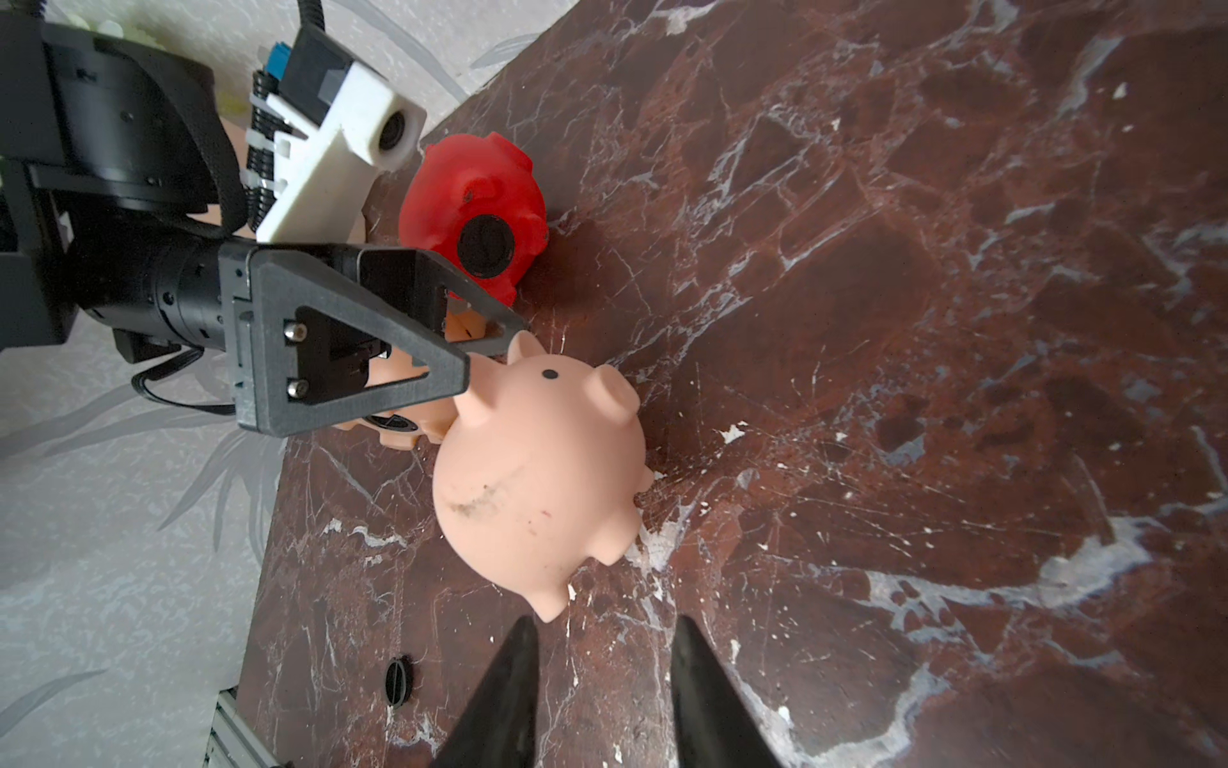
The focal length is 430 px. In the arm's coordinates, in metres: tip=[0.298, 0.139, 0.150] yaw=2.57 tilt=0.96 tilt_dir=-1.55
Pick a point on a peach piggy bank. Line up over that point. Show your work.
Peach piggy bank: at (538, 479)
Going straight down, the gripper lands at: (794, 577)
Offset right in the image ≈ -0.071 m
Offset up in the image ≈ 0.038 m
Image right, in the arm's axes = (cos(yaw), sin(yaw)) = (cos(2.57), sin(2.57)) = (-0.841, 0.541)
Image up, in the arm's axes = (-sin(yaw), cos(yaw)) = (-0.541, -0.841)
Move = offset right × image right + offset up × image up = -0.071 × (-0.841, 0.541) + 0.038 × (-0.541, -0.841) = (0.039, -0.070) m
New position = tip + move = (0.298, 0.139) + (0.039, -0.070) = (0.337, 0.069) m
Length of the move = √(0.039² + (-0.070)²) = 0.080 m
Lined up already (within 0.02 m)? 0.080 ≥ 0.02, so no
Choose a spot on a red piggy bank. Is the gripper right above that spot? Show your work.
Red piggy bank: at (465, 192)
Going straight down, the gripper lands at: (794, 577)
Offset right in the image ≈ -0.158 m
Offset up in the image ≈ 0.218 m
Image right, in the arm's axes = (cos(yaw), sin(yaw)) = (cos(2.57), sin(2.57)) = (-0.841, 0.541)
Image up, in the arm's axes = (-sin(yaw), cos(yaw)) = (-0.541, -0.841)
Move = offset right × image right + offset up × image up = -0.158 × (-0.841, 0.541) + 0.218 × (-0.541, -0.841) = (0.015, -0.269) m
New position = tip + move = (0.298, 0.139) + (0.015, -0.269) = (0.313, -0.130) m
Length of the move = √(0.015² + (-0.269)²) = 0.269 m
Lined up (within 0.02 m)? 0.269 ≥ 0.02, so no
